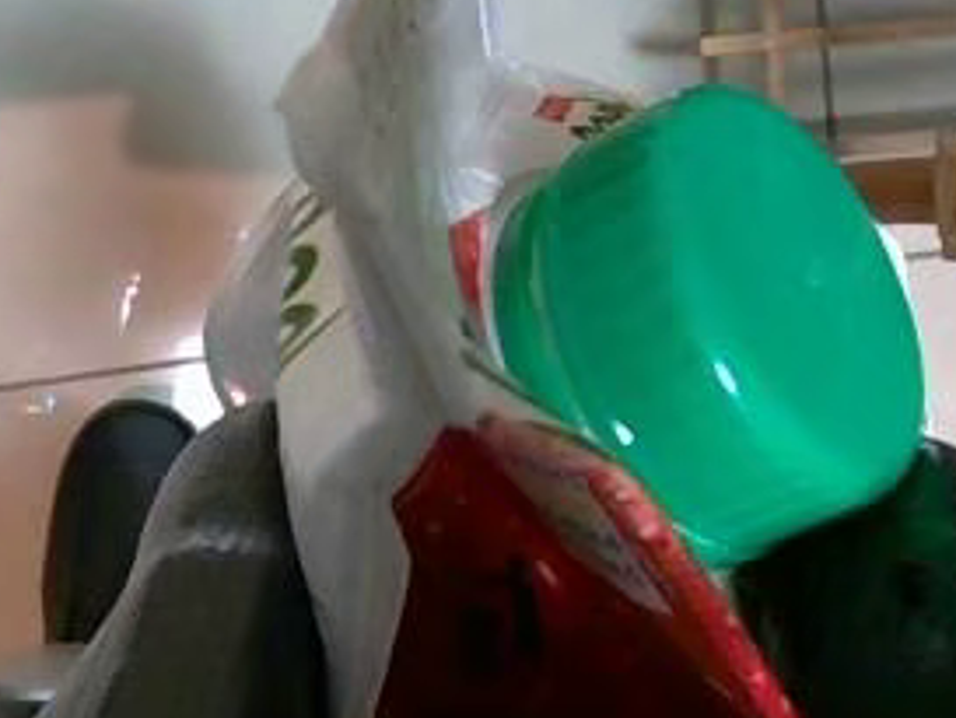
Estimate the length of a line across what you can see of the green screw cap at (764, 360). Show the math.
Physical span: about 2.4 cm
Endpoints: (566, 161), (890, 486)
Apparent span = sqrt((890 - 566)^2 + (486 - 161)^2) = 459 px
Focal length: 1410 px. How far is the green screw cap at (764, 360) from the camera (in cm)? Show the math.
Distance = focal length * physical span / apparent span = 1410 * 2.4 / 459 = 7.4 cm
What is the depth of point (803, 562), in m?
0.08
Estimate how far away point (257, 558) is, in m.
0.07
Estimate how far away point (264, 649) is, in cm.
6.8
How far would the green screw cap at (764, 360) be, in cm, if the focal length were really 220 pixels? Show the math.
Distance = focal length * physical span / apparent span = 220 * 2.4 / 459 = 1.2 cm
